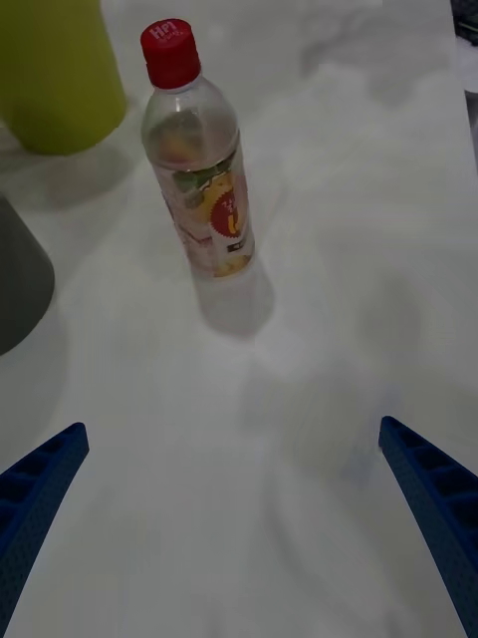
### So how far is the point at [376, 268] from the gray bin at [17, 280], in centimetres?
The gray bin at [17, 280] lies at a distance from the point at [376, 268] of about 33.3 cm.

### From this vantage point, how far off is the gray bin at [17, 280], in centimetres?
The depth of the gray bin at [17, 280] is 35.1 cm.

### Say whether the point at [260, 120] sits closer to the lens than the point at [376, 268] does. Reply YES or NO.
NO

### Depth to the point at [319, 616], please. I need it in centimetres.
The point at [319, 616] has a depth from the camera of 26.1 cm.

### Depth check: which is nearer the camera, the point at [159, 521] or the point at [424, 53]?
Depth-wise, of the point at [159, 521] and the point at [424, 53], the nearer is the point at [159, 521].

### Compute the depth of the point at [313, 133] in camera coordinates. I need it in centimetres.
From the viewpoint of this photo, the point at [313, 133] is 46.3 cm away.

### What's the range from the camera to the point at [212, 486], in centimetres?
The camera is separated from the point at [212, 486] by 30.5 cm.

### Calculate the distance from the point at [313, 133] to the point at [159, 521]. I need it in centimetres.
The straight-line distance between the point at [313, 133] and the point at [159, 521] is 43.8 cm.

